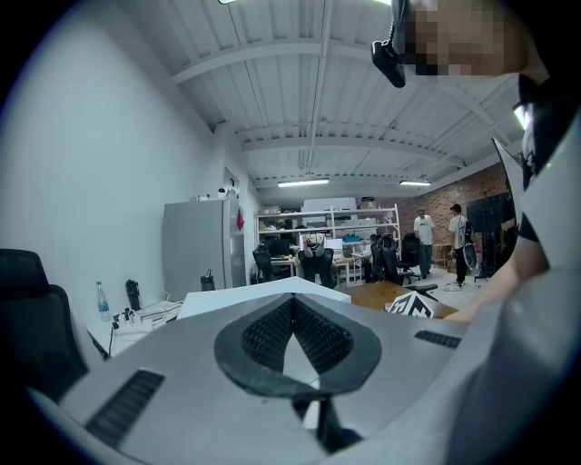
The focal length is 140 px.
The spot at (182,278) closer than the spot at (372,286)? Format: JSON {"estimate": true}
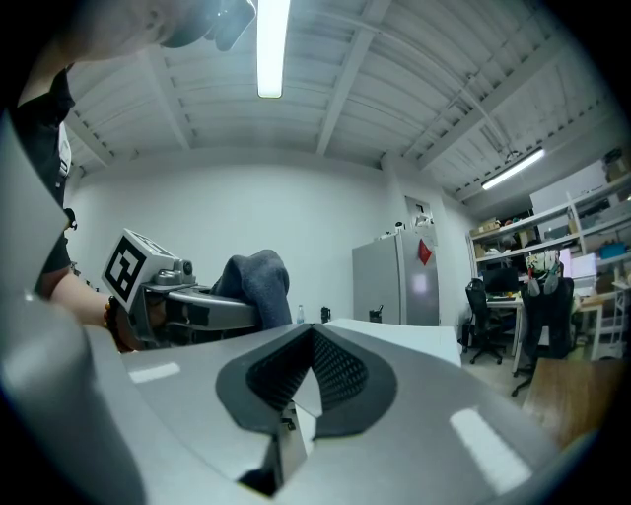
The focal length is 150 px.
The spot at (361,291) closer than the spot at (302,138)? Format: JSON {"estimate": true}
